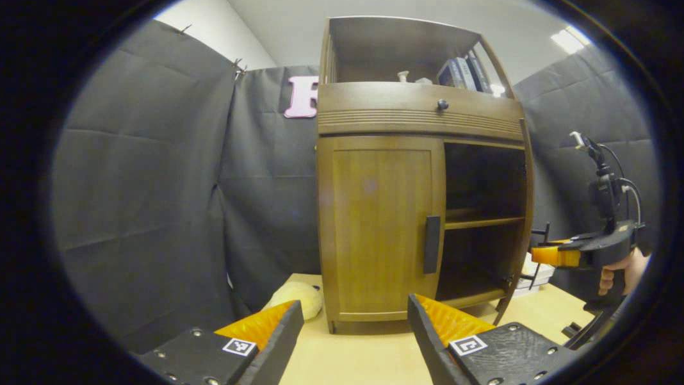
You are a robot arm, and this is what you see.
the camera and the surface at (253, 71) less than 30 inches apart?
No
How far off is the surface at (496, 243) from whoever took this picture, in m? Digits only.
0.549
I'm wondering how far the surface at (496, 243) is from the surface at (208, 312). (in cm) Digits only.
127.3
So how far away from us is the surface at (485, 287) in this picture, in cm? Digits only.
49.3
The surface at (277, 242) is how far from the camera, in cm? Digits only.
101.0
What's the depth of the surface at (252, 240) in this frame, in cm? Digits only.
100.5
